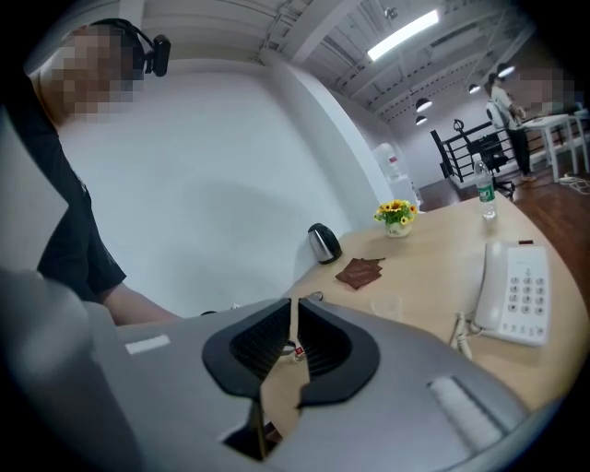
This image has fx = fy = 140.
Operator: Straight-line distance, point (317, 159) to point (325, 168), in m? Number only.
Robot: 0.103
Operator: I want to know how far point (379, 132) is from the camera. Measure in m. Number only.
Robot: 3.007
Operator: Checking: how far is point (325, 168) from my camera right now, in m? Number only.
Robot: 1.146
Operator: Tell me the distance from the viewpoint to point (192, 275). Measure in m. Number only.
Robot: 0.498
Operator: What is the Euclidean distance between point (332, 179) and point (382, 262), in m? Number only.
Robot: 0.881
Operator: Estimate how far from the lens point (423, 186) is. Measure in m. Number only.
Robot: 3.688
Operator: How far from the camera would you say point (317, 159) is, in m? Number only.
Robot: 1.113
